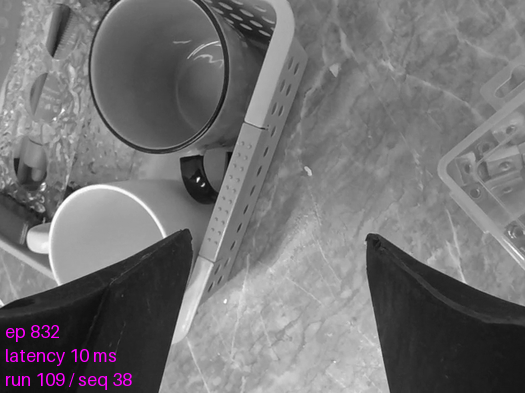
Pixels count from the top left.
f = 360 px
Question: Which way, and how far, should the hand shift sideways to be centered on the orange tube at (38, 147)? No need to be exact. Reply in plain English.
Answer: About 7 in to the left.

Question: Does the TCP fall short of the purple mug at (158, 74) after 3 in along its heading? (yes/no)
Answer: yes

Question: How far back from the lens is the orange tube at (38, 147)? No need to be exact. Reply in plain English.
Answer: Looks like 10 in.

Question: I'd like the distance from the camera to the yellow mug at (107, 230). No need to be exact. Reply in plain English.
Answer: Roughly 9 in from the viewpoint.

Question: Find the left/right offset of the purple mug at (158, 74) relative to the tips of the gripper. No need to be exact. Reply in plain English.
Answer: That's 3 in to the left.

